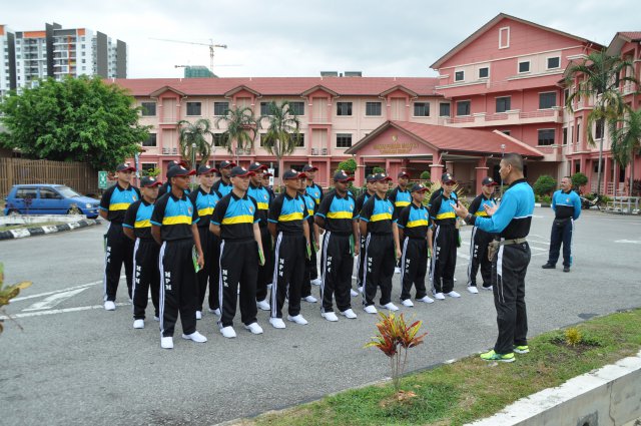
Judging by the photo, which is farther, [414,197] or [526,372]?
[414,197]

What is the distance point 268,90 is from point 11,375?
47068mm

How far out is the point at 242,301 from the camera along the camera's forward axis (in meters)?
6.14

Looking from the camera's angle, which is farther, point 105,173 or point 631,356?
point 105,173

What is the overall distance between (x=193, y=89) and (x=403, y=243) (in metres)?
45.9

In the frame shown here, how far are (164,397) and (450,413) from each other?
2.31 m

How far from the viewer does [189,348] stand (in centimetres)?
550

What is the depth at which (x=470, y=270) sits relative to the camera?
8883 mm

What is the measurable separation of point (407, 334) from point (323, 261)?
9.74 ft

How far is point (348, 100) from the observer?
4909 cm

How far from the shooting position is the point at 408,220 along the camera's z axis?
7.77 meters

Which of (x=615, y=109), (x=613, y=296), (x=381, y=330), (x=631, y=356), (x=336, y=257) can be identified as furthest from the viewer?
(x=615, y=109)

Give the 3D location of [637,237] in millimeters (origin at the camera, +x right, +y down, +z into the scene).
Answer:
(10237, 776, 16219)

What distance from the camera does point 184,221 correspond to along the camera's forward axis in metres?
5.69

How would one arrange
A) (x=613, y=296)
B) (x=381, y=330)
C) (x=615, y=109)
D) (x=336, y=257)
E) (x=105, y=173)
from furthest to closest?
(x=615, y=109) → (x=105, y=173) → (x=613, y=296) → (x=336, y=257) → (x=381, y=330)

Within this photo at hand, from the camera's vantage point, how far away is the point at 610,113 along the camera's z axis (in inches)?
1142

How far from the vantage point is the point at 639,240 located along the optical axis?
1543cm

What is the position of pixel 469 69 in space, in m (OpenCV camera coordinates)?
(13.62, -13.12, 46.00)

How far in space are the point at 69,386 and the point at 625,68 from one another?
3731 centimetres

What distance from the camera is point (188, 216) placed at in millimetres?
5738

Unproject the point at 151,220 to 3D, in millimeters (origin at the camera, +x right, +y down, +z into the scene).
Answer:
(-1897, 79, 5645)

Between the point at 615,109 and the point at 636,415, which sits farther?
the point at 615,109

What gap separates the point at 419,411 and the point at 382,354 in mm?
1617
